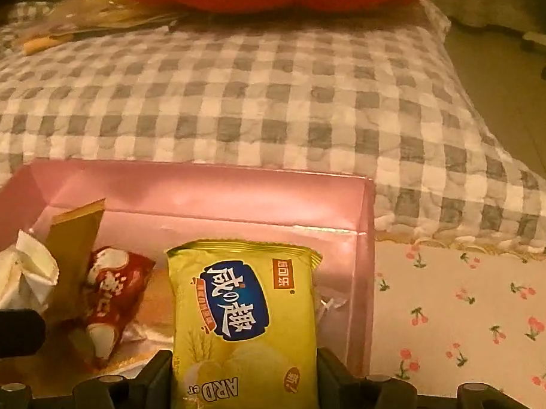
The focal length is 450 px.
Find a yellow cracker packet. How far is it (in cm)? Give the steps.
Position in the image: (245, 339)
Edges: (174, 348), (316, 345)
Apparent span = sqrt((316 - 174)^2 + (348 - 345)^2) = 142 px
Actual span: about 4.2 cm
Depth = focal length * actual span / apparent span = 450 * 4.2 / 142 = 13.3 cm
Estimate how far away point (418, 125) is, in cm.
27.1
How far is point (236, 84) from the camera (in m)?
0.304
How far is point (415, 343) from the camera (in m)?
0.224
